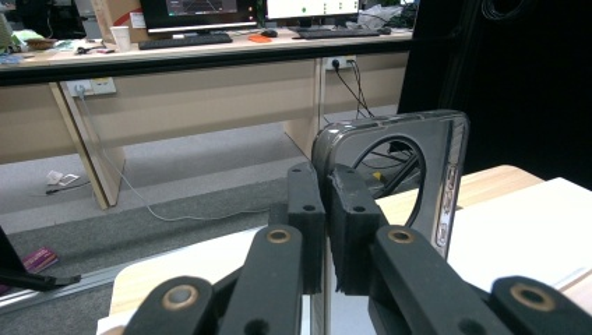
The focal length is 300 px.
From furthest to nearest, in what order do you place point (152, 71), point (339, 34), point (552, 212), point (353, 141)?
point (339, 34)
point (152, 71)
point (552, 212)
point (353, 141)

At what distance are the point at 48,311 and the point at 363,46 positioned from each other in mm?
1516

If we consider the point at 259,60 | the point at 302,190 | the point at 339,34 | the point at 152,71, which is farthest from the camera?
the point at 339,34

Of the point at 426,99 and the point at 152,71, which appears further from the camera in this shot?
the point at 426,99

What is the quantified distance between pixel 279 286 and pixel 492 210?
0.566 m

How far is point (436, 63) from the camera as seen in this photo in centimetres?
136.1

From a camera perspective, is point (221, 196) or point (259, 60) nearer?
point (259, 60)

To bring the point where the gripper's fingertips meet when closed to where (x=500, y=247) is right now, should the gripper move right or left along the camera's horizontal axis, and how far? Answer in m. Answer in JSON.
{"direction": "right", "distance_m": 0.288}

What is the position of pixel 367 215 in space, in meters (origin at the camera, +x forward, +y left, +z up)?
(0.075, -0.018, -0.012)

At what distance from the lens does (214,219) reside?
59.27 inches

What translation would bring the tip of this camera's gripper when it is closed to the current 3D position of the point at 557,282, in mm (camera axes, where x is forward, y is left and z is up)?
(269, -324, -140)

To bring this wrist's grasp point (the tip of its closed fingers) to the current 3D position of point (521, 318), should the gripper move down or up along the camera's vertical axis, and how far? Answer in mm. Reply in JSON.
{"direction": "down", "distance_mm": 19}

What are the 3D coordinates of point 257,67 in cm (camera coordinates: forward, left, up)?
(152.2, 18.5, 50.1)

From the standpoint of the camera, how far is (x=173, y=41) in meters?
1.478

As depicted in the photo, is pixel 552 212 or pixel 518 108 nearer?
pixel 552 212

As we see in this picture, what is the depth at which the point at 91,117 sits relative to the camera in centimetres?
136.6

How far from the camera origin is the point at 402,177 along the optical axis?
5.078 ft

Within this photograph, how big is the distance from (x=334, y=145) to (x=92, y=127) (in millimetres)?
1603

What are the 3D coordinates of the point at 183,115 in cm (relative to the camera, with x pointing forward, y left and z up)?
(152.2, 55.8, 26.2)

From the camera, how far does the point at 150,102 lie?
4.687 feet

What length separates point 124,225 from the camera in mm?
1471

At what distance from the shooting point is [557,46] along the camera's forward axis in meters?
1.002

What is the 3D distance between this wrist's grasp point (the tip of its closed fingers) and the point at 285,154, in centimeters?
196.2

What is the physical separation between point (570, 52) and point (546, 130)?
0.266m

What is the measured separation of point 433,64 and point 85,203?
189.9cm

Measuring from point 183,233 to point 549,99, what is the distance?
1.571m

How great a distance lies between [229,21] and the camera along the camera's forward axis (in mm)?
1697
